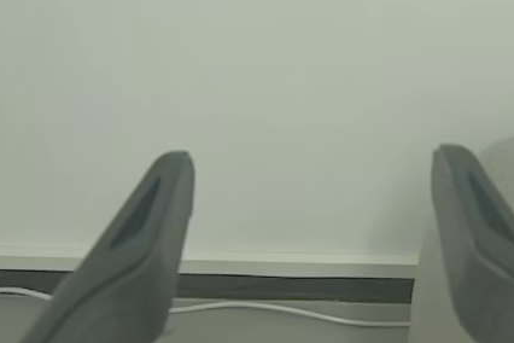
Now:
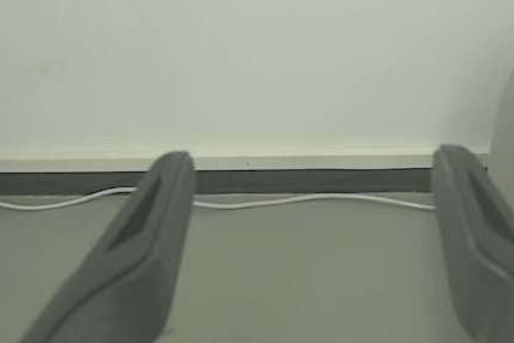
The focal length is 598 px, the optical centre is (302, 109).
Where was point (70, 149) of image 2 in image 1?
out of view
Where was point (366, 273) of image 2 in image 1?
out of view
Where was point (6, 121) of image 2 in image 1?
out of view
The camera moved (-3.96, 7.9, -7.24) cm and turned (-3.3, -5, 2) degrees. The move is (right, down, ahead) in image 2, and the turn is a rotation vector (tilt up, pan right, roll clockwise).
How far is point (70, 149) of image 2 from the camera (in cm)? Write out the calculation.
In image 1: out of view, so can't triangulate
Estimated depth ≈ 86.2 cm
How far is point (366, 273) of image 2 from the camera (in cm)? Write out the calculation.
In image 1: out of view, so can't triangulate
Estimated depth ≈ 71.7 cm
